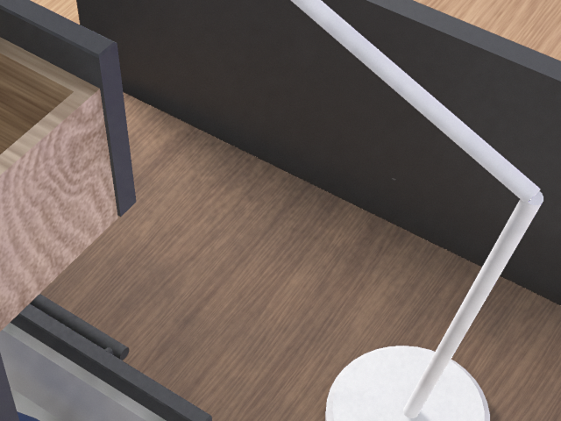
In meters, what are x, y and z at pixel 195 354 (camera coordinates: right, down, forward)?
(-0.068, 0.116, 1.015)

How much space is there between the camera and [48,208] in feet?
1.84

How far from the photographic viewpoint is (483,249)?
107.6cm

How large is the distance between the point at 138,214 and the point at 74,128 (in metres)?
0.57

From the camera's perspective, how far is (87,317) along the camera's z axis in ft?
3.41

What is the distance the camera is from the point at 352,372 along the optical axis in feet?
3.22

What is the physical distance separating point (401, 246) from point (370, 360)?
0.452 ft

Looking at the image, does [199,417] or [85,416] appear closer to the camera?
[199,417]

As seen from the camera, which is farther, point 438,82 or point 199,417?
point 438,82

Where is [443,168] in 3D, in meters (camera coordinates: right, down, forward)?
(0.134, -0.034, 1.038)

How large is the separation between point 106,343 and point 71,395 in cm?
4.8

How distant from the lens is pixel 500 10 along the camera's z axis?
2.50 metres

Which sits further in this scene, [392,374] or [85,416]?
[392,374]

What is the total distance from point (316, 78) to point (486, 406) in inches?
11.99

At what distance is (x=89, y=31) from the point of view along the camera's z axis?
21.54 inches

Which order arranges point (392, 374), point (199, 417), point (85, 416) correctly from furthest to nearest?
point (392, 374) → point (85, 416) → point (199, 417)

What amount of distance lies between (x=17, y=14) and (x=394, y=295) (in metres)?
0.57

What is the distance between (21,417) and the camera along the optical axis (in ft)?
3.05

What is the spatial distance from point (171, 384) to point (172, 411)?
0.499ft

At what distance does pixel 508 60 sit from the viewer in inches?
36.24

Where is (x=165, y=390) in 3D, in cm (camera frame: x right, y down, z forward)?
(-7.8, 12.2, 85.2)

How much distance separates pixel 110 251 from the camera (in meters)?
1.08

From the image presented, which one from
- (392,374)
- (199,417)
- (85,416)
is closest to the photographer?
(199,417)
